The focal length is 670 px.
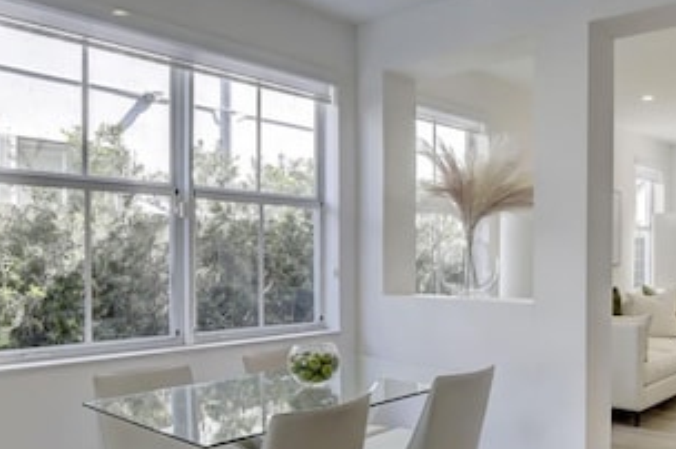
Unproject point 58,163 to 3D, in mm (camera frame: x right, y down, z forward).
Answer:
(-1205, -260, 3223)

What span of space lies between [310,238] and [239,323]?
71 cm

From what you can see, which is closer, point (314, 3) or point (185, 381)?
point (185, 381)

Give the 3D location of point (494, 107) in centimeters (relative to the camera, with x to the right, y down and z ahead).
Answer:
(131, -96, 549)

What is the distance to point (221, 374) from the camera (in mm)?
3618

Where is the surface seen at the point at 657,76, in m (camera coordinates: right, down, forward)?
(2.62, -1.22, 5.28)

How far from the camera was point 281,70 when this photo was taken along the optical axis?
154 inches

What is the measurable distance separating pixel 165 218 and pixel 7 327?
0.86 meters

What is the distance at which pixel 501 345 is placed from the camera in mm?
3478

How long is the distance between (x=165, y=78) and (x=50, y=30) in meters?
0.58

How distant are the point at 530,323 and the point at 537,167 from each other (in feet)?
2.62

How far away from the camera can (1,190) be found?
121 inches

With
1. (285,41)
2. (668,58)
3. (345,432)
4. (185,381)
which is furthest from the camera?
(668,58)

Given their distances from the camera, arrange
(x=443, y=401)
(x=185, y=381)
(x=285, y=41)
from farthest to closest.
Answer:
(x=285, y=41) > (x=185, y=381) > (x=443, y=401)

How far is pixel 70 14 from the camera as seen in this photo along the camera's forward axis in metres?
3.17

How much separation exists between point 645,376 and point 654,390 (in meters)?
0.21

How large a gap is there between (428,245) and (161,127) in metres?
2.13

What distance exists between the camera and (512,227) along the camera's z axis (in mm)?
4954

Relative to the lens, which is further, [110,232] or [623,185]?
[623,185]

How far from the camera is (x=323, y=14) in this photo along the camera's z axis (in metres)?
4.14

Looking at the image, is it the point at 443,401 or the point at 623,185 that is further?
the point at 623,185

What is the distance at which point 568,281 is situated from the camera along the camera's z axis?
3.16m

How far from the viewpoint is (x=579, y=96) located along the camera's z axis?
3.18m
